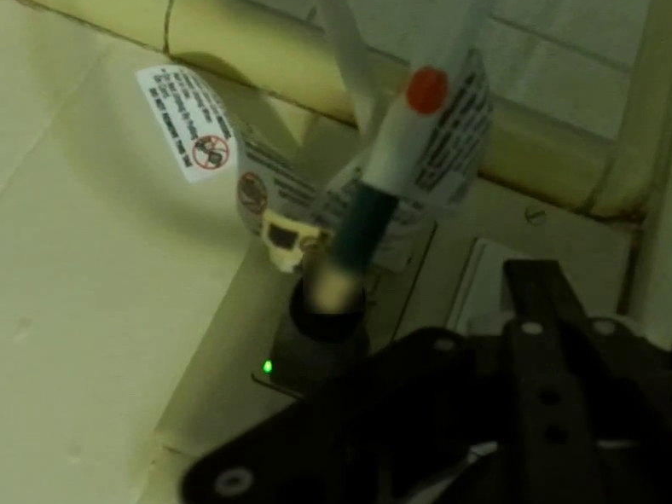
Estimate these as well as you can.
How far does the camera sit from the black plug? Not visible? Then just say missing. About 137 mm from the camera.
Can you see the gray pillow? no
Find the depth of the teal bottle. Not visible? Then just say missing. missing
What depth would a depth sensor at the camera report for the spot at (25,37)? The depth is 221 mm.
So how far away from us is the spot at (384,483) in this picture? Estimated at 108 mm.
